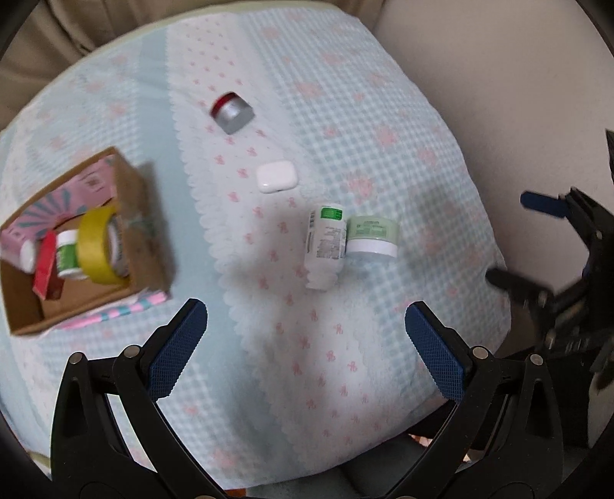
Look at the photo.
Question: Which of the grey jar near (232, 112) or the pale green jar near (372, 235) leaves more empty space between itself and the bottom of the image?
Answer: the grey jar

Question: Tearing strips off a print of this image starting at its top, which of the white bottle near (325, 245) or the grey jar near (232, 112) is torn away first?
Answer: the grey jar

